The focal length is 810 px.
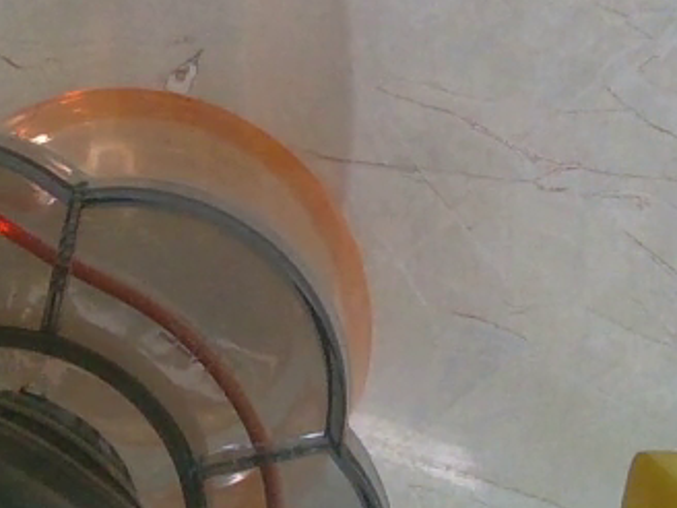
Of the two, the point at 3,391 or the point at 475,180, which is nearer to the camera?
the point at 3,391

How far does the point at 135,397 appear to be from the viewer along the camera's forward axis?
9.8cm

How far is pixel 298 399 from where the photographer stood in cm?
9.9

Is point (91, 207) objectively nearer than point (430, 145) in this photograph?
Yes

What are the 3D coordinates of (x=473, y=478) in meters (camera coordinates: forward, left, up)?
(0.204, -0.033, -0.055)

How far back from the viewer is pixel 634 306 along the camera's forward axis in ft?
0.634

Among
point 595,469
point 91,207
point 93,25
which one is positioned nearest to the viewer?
point 91,207

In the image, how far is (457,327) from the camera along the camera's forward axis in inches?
7.65

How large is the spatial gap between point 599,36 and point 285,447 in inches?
4.84

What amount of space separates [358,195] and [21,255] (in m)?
0.101

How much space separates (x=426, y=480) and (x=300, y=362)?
11.7 cm

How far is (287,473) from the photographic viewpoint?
0.102 meters

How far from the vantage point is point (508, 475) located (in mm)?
204

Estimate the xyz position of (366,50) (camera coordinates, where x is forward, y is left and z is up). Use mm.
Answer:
(178, -6, 45)

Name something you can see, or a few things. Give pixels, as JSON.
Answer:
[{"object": "orange translucent dish", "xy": [269, 213]}]

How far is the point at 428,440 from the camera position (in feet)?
0.661

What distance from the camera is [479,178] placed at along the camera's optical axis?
0.608ft

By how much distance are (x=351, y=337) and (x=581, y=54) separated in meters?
0.083
